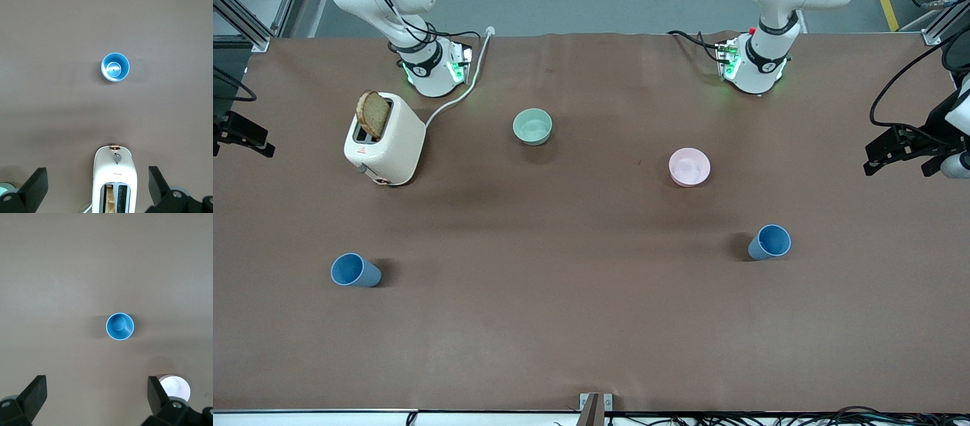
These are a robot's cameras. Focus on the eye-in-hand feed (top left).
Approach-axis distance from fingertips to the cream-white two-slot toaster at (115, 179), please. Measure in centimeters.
about 30.7 centimeters
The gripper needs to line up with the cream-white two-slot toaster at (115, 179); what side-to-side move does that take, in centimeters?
3.0 centimeters right
